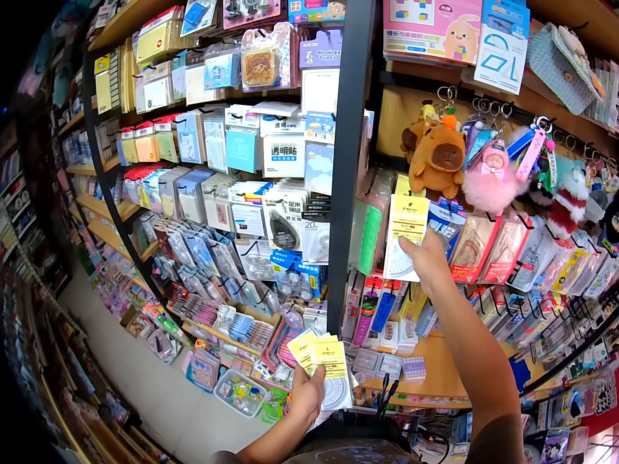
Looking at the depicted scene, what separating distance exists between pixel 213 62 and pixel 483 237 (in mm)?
629

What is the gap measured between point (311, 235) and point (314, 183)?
124 mm

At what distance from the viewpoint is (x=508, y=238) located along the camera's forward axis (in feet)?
1.219

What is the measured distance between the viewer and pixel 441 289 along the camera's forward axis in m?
0.276

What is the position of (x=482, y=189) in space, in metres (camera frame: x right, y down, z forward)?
(0.252, -0.066, 0.281)

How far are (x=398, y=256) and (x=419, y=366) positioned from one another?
643mm

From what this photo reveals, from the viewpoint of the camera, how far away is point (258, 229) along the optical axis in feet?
1.808

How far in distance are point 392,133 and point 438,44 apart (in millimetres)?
287

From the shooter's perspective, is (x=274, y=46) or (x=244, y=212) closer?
(x=274, y=46)

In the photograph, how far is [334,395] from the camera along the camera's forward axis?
37.1 centimetres

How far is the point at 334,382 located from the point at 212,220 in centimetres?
48.4

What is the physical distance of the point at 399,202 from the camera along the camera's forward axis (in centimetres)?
36.7

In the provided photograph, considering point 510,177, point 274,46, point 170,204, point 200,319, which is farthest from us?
point 200,319

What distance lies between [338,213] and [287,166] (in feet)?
0.536

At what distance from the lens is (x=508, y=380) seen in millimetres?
193

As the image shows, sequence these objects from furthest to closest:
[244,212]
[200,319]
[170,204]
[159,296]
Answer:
[159,296] → [200,319] → [170,204] → [244,212]

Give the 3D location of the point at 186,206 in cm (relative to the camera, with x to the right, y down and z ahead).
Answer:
(-34.7, -7.0, 60.4)

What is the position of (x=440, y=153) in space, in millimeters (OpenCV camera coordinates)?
(185, -116, 291)

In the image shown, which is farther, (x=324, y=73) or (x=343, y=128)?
(x=324, y=73)

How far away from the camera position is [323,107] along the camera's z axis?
0.346 m

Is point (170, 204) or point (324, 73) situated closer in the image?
point (324, 73)

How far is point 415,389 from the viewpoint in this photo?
0.737 m

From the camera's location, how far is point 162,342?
1.426 metres
